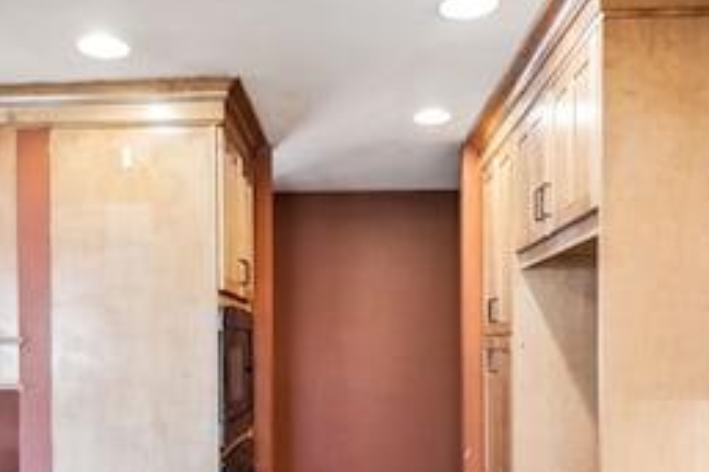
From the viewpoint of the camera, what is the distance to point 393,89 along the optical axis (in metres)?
3.00

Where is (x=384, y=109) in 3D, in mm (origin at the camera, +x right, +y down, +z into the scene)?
(117, -491, 3232)

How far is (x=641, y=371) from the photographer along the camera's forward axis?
6.38ft

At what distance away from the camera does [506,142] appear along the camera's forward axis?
3.15 meters

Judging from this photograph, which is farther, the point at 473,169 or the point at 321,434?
the point at 321,434

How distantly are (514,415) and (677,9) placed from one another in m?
1.52

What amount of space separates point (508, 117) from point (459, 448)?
94.9 inches

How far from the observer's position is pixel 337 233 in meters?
4.87

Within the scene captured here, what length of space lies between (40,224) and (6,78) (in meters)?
0.53

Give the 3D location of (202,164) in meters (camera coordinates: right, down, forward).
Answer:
(-0.57, -0.25, 2.88)

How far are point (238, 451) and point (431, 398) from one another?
1.96 metres

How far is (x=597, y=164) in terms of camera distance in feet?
6.72

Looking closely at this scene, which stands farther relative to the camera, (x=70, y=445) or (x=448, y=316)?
(x=448, y=316)

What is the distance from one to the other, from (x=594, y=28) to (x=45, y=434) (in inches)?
90.2

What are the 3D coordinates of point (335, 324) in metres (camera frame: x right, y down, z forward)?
(-0.13, 0.59, 4.80)

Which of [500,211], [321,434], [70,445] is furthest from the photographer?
[321,434]

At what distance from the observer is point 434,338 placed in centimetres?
479

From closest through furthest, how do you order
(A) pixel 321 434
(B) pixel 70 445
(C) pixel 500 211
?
(B) pixel 70 445 → (C) pixel 500 211 → (A) pixel 321 434

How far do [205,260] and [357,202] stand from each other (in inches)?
84.8

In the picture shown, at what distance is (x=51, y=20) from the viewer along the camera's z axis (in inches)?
92.3

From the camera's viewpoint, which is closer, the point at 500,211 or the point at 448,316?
the point at 500,211

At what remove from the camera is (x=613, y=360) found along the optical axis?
1950mm

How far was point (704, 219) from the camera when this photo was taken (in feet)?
6.48
